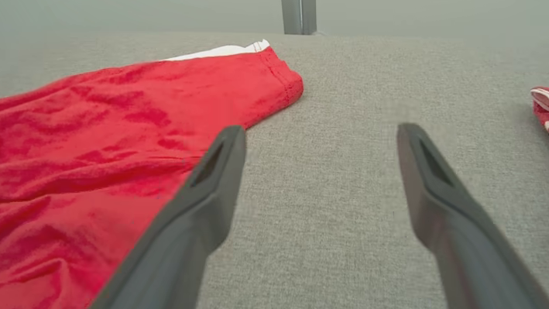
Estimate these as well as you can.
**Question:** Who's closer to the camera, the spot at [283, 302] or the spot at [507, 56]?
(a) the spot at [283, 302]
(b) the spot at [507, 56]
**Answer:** a

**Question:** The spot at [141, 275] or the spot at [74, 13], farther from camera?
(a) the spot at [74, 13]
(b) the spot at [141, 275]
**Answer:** a

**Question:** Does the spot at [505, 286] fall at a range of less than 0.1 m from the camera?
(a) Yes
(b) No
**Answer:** a

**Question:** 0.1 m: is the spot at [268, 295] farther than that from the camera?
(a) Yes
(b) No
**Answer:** a

